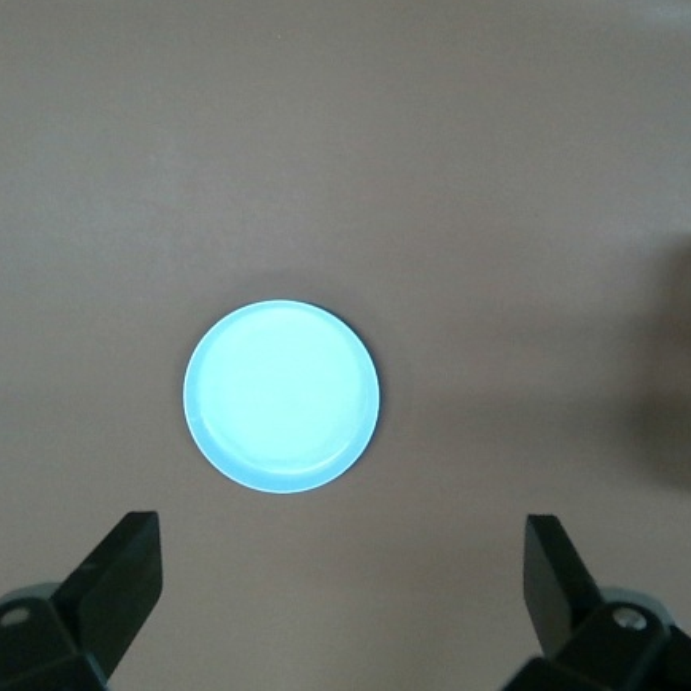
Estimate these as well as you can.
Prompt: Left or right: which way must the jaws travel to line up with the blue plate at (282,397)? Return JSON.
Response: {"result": "left"}

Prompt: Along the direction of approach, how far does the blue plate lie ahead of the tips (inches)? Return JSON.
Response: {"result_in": 17}

